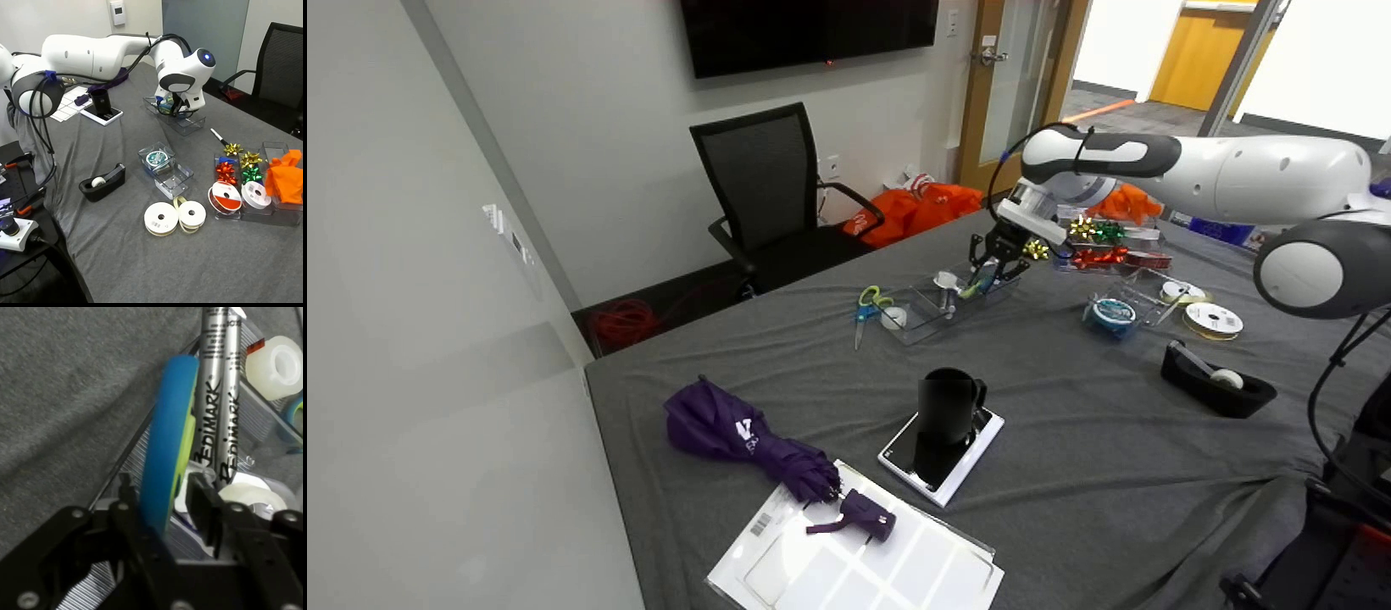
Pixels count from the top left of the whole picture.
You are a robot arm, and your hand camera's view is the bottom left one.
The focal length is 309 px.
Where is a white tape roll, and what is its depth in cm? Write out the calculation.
Location: (280, 368)
Opposite edges: (261, 348), (297, 392)
Size in pixels = sqrt((297 - 261)^2 + (392 - 348)^2) = 57 px
Real size ≈ 5.2 cm
Depth = focal length * real size / size in pixels = 309 * 5.2 / 57 = 28.2 cm
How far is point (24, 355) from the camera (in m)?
0.206
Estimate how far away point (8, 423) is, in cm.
19.8
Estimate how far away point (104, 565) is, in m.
0.210
